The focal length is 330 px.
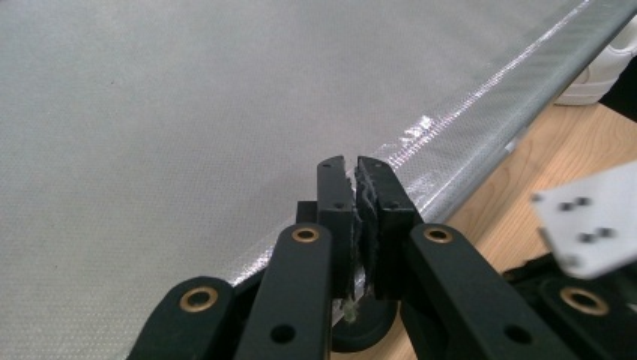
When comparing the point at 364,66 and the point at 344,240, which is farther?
the point at 364,66

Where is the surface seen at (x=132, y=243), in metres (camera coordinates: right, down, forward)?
(-0.059, 0.020, 0.104)

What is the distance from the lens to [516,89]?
0.496 feet

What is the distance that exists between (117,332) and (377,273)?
2.78 inches

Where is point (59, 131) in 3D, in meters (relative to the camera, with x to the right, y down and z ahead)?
(-0.101, -0.019, 0.126)

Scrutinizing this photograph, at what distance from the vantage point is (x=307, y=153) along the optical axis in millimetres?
128

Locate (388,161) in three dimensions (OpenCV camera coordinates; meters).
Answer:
(0.023, -0.006, 0.110)

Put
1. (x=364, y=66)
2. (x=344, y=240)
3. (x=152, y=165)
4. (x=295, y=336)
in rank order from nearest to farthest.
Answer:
1. (x=295, y=336)
2. (x=344, y=240)
3. (x=152, y=165)
4. (x=364, y=66)

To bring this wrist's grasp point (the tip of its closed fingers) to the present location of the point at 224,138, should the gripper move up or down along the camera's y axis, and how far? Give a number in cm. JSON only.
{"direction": "up", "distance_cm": 1.8}

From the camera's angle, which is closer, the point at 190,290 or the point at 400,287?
the point at 190,290

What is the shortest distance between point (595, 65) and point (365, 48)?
391 millimetres

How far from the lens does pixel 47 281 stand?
96 millimetres

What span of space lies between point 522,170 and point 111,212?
1.339ft

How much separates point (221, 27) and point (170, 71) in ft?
0.130

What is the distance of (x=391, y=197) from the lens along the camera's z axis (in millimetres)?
81

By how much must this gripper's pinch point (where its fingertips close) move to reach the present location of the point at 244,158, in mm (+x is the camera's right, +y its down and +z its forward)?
(-38, -10, 13)

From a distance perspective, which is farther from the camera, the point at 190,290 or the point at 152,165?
the point at 152,165

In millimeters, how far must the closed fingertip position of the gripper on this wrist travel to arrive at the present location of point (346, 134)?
31

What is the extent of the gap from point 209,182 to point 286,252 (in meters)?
0.062

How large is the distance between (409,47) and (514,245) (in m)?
0.252

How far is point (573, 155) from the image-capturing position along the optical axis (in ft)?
1.304

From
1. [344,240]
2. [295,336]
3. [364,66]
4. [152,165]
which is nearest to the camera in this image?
[295,336]

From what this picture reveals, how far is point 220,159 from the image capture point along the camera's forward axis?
0.123 metres

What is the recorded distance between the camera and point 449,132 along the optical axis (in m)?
0.135

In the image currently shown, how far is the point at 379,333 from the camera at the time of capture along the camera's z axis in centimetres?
24.1

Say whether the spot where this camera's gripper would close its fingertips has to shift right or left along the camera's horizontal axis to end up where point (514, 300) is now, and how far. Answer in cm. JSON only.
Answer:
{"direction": "right", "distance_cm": 2.3}

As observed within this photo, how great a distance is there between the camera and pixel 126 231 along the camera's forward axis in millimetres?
106
